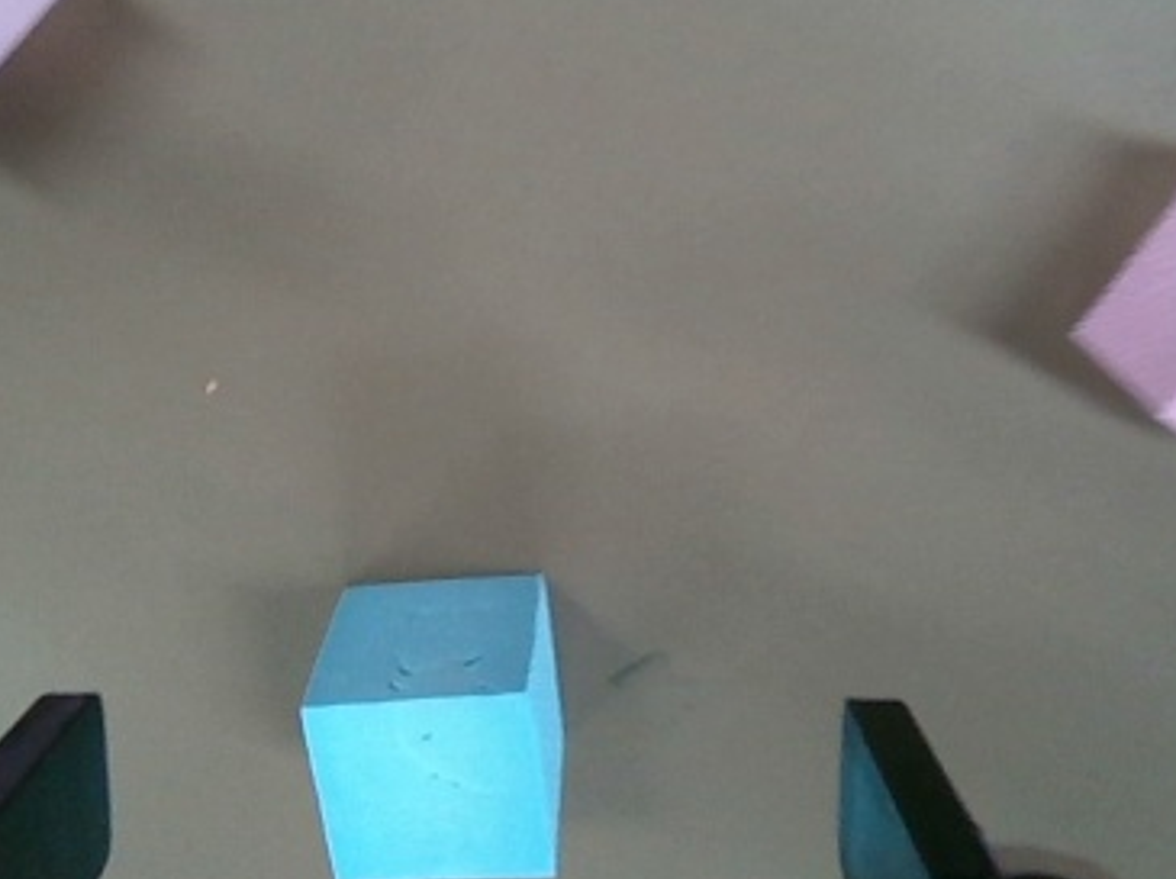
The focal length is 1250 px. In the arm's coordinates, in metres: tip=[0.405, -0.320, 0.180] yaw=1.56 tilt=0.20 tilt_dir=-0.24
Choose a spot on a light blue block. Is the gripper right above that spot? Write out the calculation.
Light blue block: at (436, 729)
Where the gripper would land: (543, 328)
Error right in the picture ~ -0.028 m
Error up in the picture ~ -0.091 m
Picture right, in the arm's axes = (cos(yaw), sin(yaw)) = (cos(1.56), sin(1.56)) = (0.011, 1.000)
Picture up, in the arm's axes = (-sin(yaw), cos(yaw)) = (-1.000, 0.011)
Move = error right * picture right + error up * picture up = -0.028 * (0.011, 1.000) + (-0.091) * (-1.000, 0.011) = (0.091, -0.029) m
New position = tip + move = (0.405, -0.320) + (0.091, -0.029) = (0.496, -0.349) m
Distance to move = sqrt(0.091**2 + (-0.029)**2) = 0.096 m
Lined up (within 0.02 m)? 0.096 >= 0.02, so no
